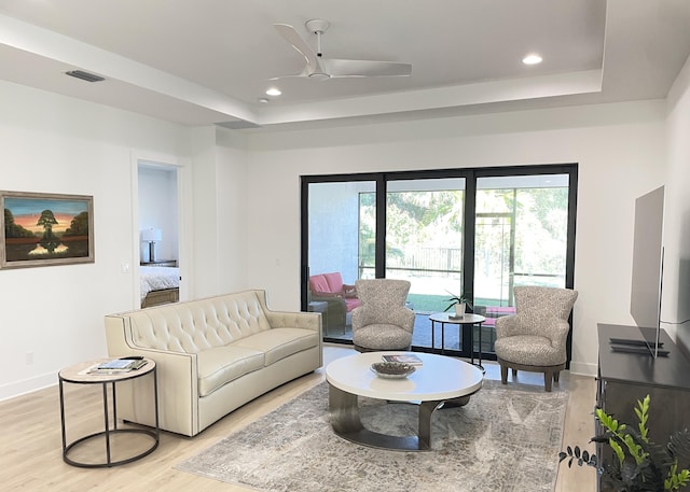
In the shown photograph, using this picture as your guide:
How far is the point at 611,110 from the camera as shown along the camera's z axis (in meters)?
4.86

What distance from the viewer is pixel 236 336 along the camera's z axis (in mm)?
4664

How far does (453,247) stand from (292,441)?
3241 mm

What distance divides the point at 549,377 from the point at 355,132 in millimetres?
3646

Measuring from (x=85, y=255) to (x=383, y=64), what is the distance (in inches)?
142

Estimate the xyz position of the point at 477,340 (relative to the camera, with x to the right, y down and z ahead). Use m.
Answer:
(1.58, 1.14, 5.66)

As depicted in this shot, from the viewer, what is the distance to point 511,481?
285 centimetres

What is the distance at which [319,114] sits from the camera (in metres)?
5.68

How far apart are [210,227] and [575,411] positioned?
15.2 feet

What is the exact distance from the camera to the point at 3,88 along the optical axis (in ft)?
13.6

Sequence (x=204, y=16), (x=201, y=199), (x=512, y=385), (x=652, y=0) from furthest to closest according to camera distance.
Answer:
(x=201, y=199)
(x=512, y=385)
(x=204, y=16)
(x=652, y=0)

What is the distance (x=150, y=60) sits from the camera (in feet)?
14.0

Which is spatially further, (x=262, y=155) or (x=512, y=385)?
(x=262, y=155)

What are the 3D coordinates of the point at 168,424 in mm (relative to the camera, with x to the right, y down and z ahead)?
(-1291, 1311, 3457)

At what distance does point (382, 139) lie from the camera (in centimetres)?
596

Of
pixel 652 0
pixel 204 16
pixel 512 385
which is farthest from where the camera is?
pixel 512 385

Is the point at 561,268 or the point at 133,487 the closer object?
the point at 133,487

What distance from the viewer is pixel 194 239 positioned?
20.7ft

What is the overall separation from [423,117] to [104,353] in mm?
4502

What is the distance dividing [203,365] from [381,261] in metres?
3.03

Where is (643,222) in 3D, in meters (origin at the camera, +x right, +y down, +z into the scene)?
(2.28, -0.18, 3.61)

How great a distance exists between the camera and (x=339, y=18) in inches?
133

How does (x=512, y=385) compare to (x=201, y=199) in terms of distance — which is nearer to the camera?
(x=512, y=385)
